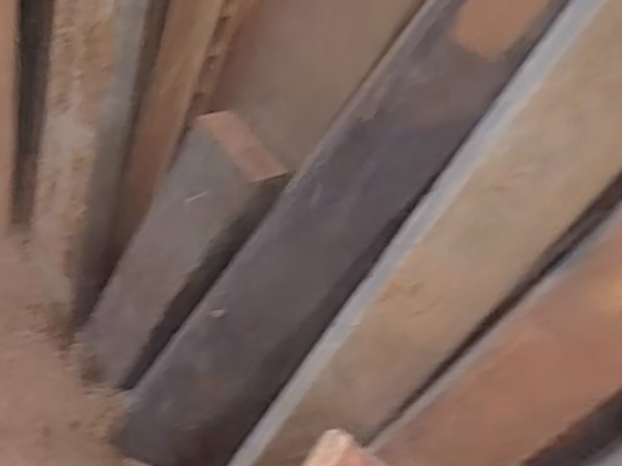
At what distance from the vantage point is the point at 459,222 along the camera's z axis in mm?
817

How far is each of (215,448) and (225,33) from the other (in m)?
0.641

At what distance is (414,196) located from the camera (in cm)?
87.0

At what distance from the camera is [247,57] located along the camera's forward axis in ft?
3.317

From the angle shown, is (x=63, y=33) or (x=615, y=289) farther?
(x=63, y=33)

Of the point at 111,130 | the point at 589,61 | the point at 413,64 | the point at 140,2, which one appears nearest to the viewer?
the point at 589,61

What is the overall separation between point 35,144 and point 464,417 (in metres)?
0.768

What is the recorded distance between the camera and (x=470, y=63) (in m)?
0.787

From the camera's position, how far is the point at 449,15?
79.0 cm

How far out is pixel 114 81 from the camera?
101.6 centimetres

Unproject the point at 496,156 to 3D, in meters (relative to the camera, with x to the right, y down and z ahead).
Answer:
(0.180, -0.076, 0.775)

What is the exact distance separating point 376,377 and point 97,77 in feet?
1.859

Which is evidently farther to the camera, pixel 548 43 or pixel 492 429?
pixel 492 429

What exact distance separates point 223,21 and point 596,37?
46.9 cm

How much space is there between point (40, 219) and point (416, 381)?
677 mm

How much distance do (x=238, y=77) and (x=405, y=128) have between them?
308mm

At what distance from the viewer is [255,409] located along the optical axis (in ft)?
3.614

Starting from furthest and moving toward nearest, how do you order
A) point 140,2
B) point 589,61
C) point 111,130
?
point 111,130 → point 140,2 → point 589,61

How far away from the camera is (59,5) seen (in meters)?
0.998

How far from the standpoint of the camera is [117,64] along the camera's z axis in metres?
1.001

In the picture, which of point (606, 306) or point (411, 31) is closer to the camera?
point (606, 306)

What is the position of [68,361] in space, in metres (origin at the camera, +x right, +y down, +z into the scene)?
(-0.424, 0.227, 1.207)

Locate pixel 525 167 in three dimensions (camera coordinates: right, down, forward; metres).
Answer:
(0.207, -0.065, 0.776)
